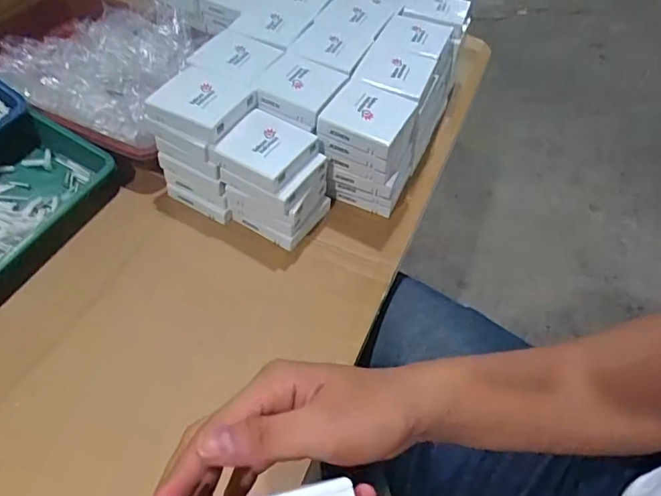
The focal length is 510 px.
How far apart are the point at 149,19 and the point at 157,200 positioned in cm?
29.3

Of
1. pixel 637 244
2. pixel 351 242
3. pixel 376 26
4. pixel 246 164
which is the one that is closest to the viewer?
pixel 246 164

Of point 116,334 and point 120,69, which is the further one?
point 120,69

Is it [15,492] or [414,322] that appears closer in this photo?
[15,492]

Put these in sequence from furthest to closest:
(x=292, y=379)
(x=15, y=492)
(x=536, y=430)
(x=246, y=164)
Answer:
1. (x=246, y=164)
2. (x=15, y=492)
3. (x=536, y=430)
4. (x=292, y=379)

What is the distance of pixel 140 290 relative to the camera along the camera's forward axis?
1.875 ft

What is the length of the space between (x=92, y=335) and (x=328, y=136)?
336 millimetres

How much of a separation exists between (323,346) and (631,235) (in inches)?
62.81

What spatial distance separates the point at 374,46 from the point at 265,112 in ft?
0.57

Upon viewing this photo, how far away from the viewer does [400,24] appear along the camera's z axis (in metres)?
0.67

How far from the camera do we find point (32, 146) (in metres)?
0.60

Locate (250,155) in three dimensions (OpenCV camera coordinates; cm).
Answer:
(-8.1, -9.5, 51.6)

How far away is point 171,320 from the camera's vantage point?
21.97 inches

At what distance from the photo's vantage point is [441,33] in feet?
2.17

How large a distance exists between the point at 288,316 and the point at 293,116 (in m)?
0.22

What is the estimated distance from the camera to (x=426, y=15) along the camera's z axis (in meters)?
0.68

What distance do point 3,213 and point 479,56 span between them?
30.66 inches

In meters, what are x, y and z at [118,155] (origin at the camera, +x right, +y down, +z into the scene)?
(-0.250, -0.109, 0.596)

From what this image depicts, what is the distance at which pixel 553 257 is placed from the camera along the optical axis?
5.418ft

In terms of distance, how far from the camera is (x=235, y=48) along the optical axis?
0.59m

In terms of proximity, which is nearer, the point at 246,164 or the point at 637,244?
the point at 246,164

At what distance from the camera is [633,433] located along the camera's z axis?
1.126 feet

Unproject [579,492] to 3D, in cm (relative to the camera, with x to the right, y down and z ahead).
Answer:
(17.6, 17.2, 35.8)
